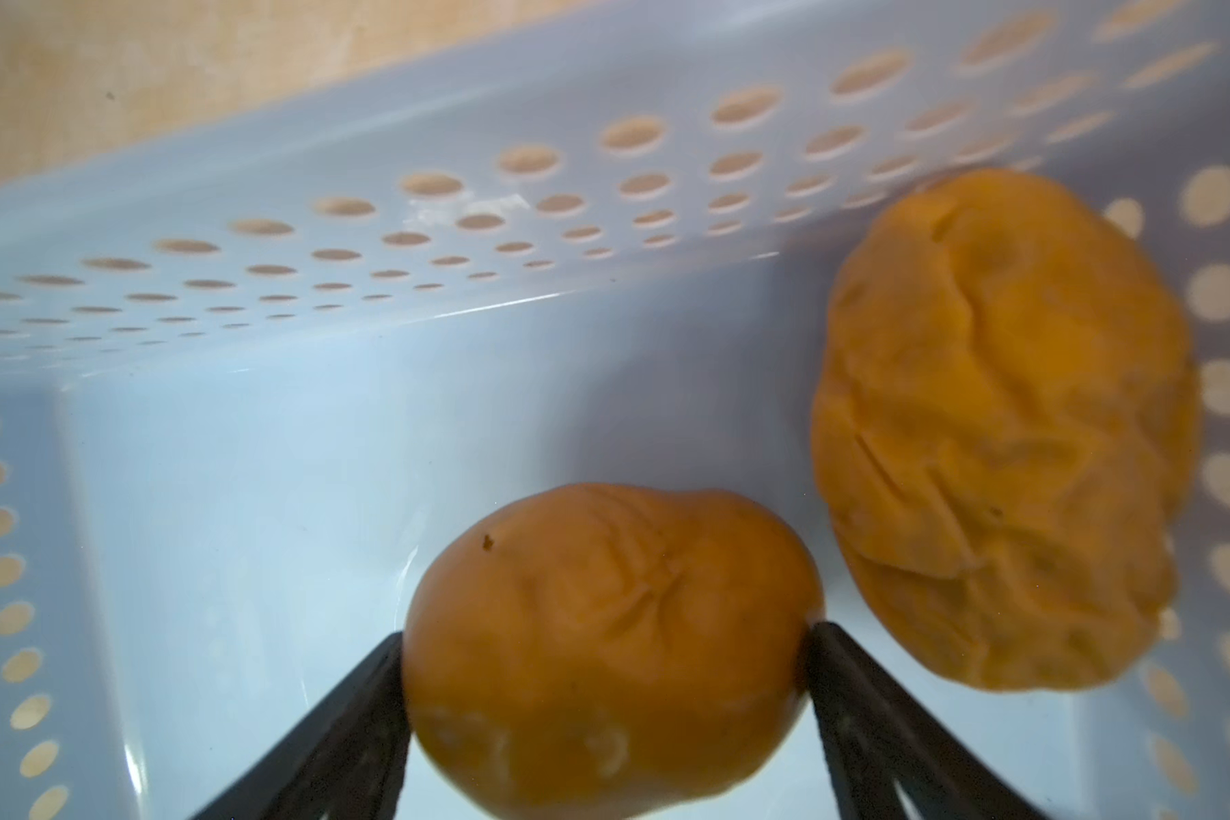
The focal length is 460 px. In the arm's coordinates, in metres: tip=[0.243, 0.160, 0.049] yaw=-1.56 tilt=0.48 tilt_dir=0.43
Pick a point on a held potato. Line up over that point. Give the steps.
Held potato: pixel (608, 611)
Going straight down, the gripper lands at: (618, 657)
Error right in the picture ≈ 0.002 m
Error up in the picture ≈ 0.018 m
Picture right, in the arm's axes = (cos(yaw), sin(yaw)) = (cos(-1.56), sin(-1.56)) = (0.011, -1.000)
Picture up, in the arm's axes = (-sin(yaw), cos(yaw)) = (1.000, 0.011)
Move = error right * picture right + error up * picture up = 0.002 * (0.011, -1.000) + 0.018 * (1.000, 0.011) = (0.018, -0.002) m
New position = tip + move = (0.243, 0.160) + (0.018, -0.002) = (0.261, 0.158) m
Length of the move = sqrt(0.018^2 + (-0.002)^2) = 0.018 m
Lined up to begin with (within 0.02 m)? 0.018 < 0.02, so yes
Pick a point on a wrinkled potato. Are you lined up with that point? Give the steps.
Wrinkled potato: pixel (997, 440)
Going straight down, the gripper lands at: (618, 657)
Error right in the picture ≈ 0.061 m
Error up in the picture ≈ 0.045 m
Picture right, in the arm's axes = (cos(yaw), sin(yaw)) = (cos(-1.56), sin(-1.56)) = (0.011, -1.000)
Picture up, in the arm's axes = (-sin(yaw), cos(yaw)) = (1.000, 0.011)
Move = error right * picture right + error up * picture up = 0.061 * (0.011, -1.000) + 0.045 * (1.000, 0.011) = (0.046, -0.061) m
New position = tip + move = (0.243, 0.160) + (0.046, -0.061) = (0.289, 0.099) m
Length of the move = sqrt(0.046^2 + (-0.061)^2) = 0.076 m
Lined up (within 0.02 m)? 0.076 >= 0.02, so no
